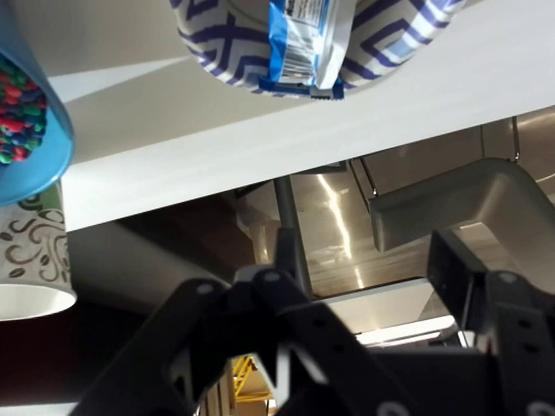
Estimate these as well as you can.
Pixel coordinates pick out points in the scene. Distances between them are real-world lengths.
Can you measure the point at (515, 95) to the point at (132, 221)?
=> 0.957 m
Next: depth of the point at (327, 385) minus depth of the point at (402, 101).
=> -0.254 m
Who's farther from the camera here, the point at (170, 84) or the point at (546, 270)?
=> the point at (546, 270)
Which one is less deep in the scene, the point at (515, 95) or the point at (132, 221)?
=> the point at (515, 95)
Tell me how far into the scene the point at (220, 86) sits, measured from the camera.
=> 0.285 m
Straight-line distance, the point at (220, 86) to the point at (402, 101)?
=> 0.143 m
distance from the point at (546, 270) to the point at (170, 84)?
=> 1.313 m
